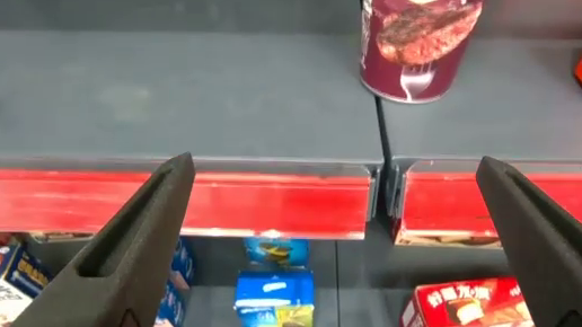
whats closer to the camera the maroon chip can at pixel x=421, y=32 or the spot at pixel x=132, y=289
Answer in a sentence. The spot at pixel x=132, y=289 is closest.
Which of the spot at pixel x=342, y=93 or the spot at pixel x=214, y=38 is the shorter distance from the camera? Tell me briefly. Should be the spot at pixel x=342, y=93.
What distance separates the spot at pixel x=458, y=157 from the camera? Give it in mm. Answer in a sentence. The camera is 213 millimetres from the spot at pixel x=458, y=157.
Depth-wise, the spot at pixel x=2, y=18 or the spot at pixel x=231, y=275: which comes first? Answer in a sentence. The spot at pixel x=2, y=18 is closer to the camera.
Along the viewing direction, how far away is the spot at pixel x=130, y=286? Give it in mm. Tell me briefly. Close to 78 millimetres.
I'm wondering how far the spot at pixel x=214, y=38 is from the maroon chip can at pixel x=421, y=32. Give it in mm. Answer in a sentence. I get 170 millimetres.
